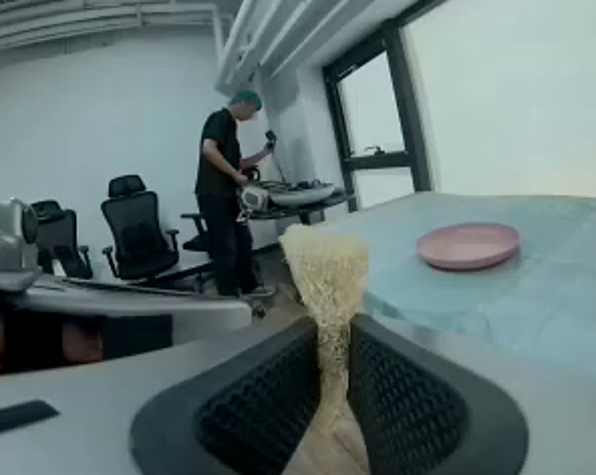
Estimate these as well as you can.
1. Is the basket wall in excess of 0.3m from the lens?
Not in the image.
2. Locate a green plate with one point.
Not in this picture.
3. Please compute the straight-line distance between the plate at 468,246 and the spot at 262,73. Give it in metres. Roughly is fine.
2.88m.
